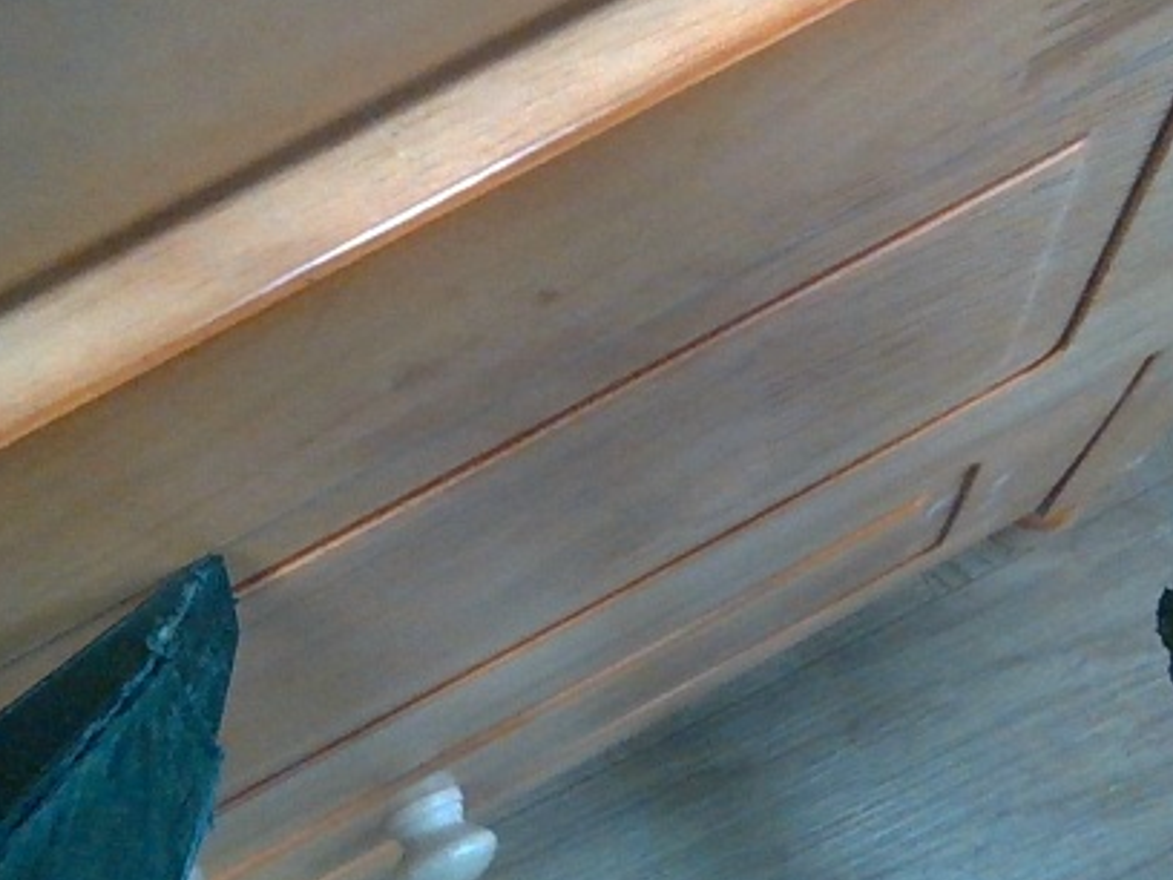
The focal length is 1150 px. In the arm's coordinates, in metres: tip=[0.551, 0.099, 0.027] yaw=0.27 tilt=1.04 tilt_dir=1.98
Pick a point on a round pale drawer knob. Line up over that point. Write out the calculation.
Round pale drawer knob: pixel (449, 849)
Where the gripper would land: (829, 849)
Gap right in the image ≈ -0.077 m
Gap up in the image ≈ -0.012 m
Image right, in the arm's axes = (cos(yaw), sin(yaw)) = (cos(0.27), sin(0.27)) = (0.964, 0.267)
Image up, in the arm's axes = (-sin(yaw), cos(yaw)) = (-0.267, 0.964)
Move = gap right * image right + gap up * image up = -0.077 * (0.964, 0.267) + (-0.012) * (-0.267, 0.964) = (-0.071, -0.032) m
New position = tip + move = (0.551, 0.099) + (-0.071, -0.032) = (0.480, 0.067) m
Length of the move = sqrt((-0.071)^2 + (-0.032)^2) = 0.078 m
Already lined up (within 0.02 m)? 0.078 >= 0.02, so no
